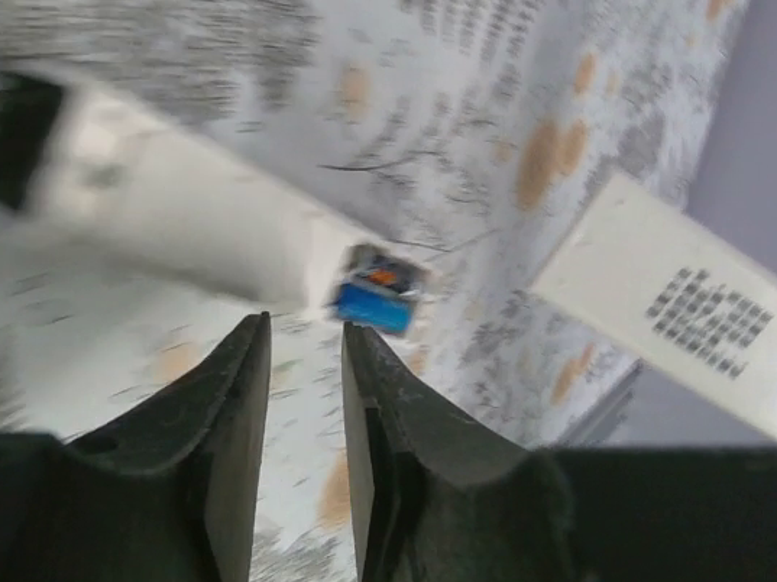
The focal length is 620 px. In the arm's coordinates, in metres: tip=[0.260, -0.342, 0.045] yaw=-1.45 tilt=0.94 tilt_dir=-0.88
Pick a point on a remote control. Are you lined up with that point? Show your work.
Remote control: at (181, 197)
Where the gripper would land if it went straight down: (215, 295)
Offset right in the image ~ -0.023 m
Offset up in the image ~ 0.038 m
Image right, in the arm's axes = (cos(yaw), sin(yaw)) = (cos(-1.45), sin(-1.45)) = (0.121, -0.993)
Image up, in the arm's axes = (-sin(yaw), cos(yaw)) = (0.993, 0.121)
Move = offset right * image right + offset up * image up = -0.023 * (0.121, -0.993) + 0.038 * (0.993, 0.121) = (0.035, 0.027) m
New position = tip + move = (0.260, -0.342) + (0.035, 0.027) = (0.295, -0.315) m
Length of the move = sqrt(0.035**2 + 0.027**2) = 0.044 m
Lined up (within 0.02 m)? 0.044 >= 0.02, so no
